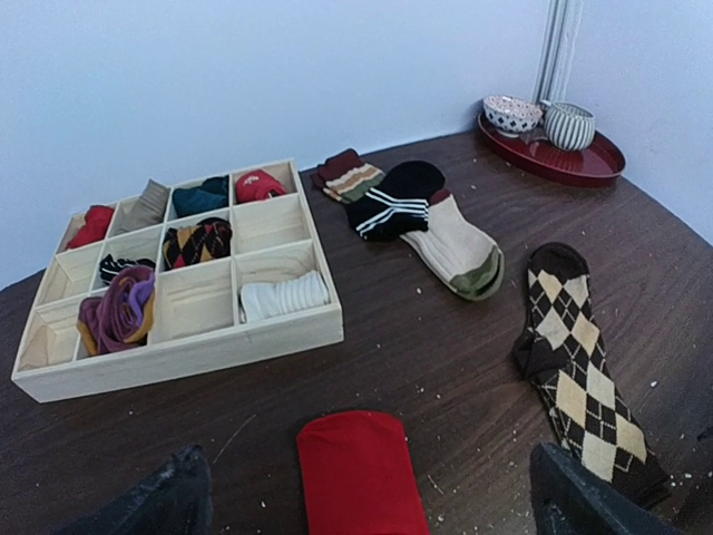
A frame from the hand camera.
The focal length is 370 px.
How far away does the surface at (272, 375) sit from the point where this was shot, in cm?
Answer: 32 cm
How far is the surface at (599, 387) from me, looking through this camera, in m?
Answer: 0.29 m
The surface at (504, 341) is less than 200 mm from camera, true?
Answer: no
